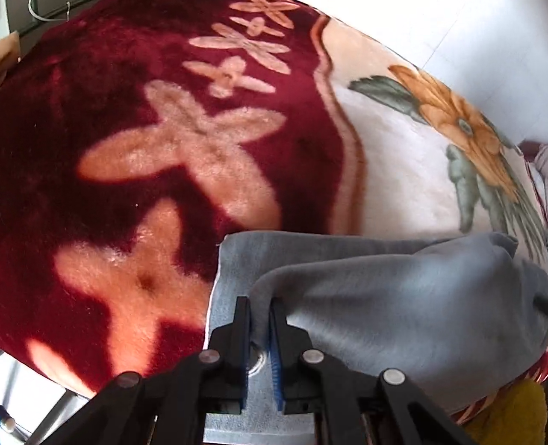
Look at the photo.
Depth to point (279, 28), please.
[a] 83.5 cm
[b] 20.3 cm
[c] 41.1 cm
c
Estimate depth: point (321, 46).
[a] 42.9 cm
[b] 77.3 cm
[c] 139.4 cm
a
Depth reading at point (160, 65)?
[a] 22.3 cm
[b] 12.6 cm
a
